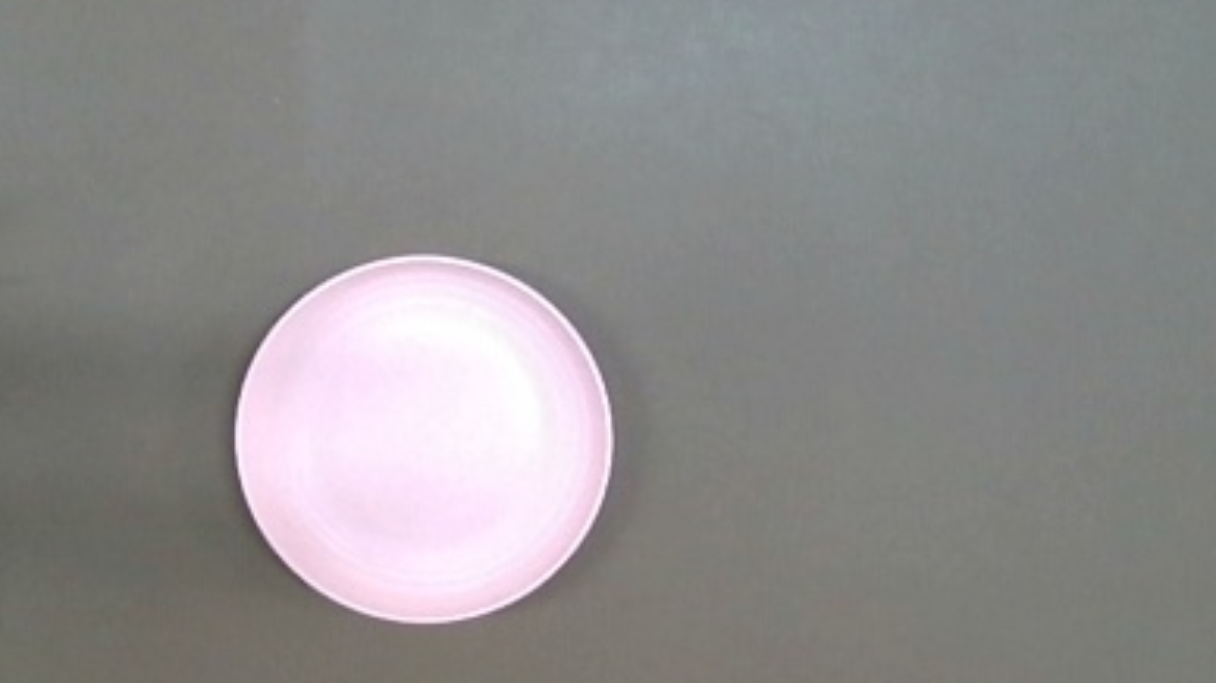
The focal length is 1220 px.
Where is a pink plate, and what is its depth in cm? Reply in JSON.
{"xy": [421, 408], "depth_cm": 64.7}
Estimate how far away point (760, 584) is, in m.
0.674
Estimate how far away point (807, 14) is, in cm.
63.0
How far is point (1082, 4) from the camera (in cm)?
63.3
